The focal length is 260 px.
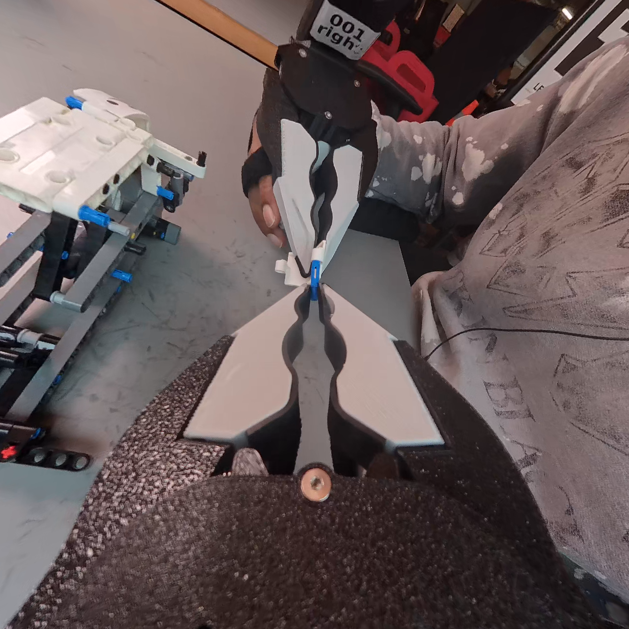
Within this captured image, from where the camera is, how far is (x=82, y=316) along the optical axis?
0.472 ft

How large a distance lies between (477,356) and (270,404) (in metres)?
0.227

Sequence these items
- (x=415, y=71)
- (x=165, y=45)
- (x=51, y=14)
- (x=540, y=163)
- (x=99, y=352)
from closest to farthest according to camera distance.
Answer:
(x=99, y=352)
(x=540, y=163)
(x=51, y=14)
(x=165, y=45)
(x=415, y=71)

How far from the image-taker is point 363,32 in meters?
0.169

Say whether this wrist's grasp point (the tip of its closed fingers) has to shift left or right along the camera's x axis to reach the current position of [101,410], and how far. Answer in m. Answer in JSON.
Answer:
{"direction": "left", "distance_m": 0.113}

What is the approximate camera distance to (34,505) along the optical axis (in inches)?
4.46

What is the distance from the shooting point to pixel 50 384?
0.128m

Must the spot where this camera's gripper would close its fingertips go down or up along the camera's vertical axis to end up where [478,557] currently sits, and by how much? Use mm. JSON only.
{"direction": "down", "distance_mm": 54}

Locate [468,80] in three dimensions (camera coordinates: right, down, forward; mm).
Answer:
(484, -734, 829)

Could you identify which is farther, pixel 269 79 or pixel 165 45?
pixel 165 45

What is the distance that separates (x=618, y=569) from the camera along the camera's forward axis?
154 mm

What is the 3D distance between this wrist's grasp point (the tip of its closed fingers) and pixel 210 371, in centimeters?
8.4

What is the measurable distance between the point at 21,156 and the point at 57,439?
123mm

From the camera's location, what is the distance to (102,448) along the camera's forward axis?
0.132m

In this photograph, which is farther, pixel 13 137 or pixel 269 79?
pixel 269 79

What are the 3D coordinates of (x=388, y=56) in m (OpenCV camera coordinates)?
(0.284, -0.988, 1.011)

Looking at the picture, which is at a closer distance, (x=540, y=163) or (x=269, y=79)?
(x=269, y=79)

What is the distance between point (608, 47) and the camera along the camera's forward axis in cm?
24.2

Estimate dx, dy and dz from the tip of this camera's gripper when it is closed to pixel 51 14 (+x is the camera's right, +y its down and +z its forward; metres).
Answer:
(-0.288, -0.314, 0.137)

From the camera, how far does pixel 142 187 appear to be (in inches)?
6.23

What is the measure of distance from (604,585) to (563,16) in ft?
17.631

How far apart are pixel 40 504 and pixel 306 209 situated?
198 millimetres

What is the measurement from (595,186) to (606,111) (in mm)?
71

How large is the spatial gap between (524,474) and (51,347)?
306mm

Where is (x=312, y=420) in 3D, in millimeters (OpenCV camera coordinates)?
(-2, 75, 187)

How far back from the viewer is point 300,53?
0.588ft

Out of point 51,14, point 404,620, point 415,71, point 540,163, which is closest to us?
point 404,620
